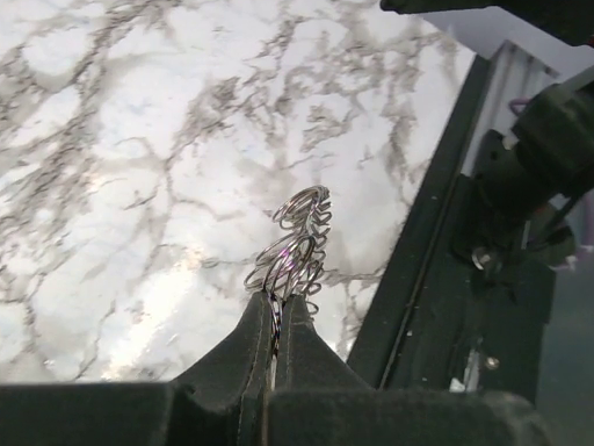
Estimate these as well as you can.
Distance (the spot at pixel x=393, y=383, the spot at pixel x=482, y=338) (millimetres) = 98
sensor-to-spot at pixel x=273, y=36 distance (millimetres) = 498
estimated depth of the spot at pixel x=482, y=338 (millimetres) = 378
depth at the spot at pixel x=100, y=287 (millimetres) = 299
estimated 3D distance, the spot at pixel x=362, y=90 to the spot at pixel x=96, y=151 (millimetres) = 284
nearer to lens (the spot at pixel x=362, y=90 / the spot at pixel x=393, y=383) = spot at pixel x=393, y=383
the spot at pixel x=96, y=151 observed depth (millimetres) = 352
